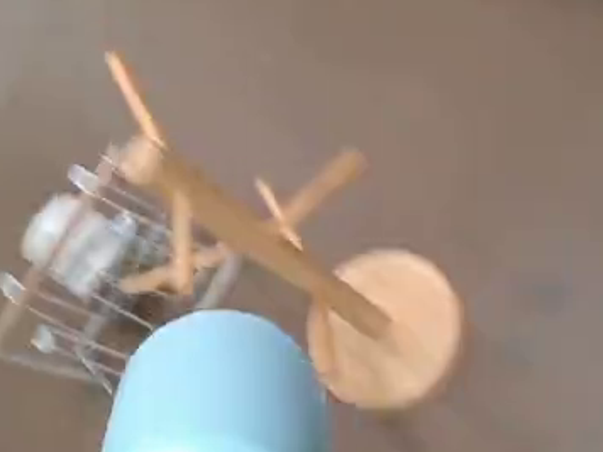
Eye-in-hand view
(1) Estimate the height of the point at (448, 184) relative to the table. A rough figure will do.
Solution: Measured up from the table, the point at (448, 184) is at 0 inches.
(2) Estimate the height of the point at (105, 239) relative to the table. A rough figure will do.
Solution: The point at (105, 239) is 5 inches above the table.
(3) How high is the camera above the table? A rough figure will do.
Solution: The lens's height over the table is 22 inches.
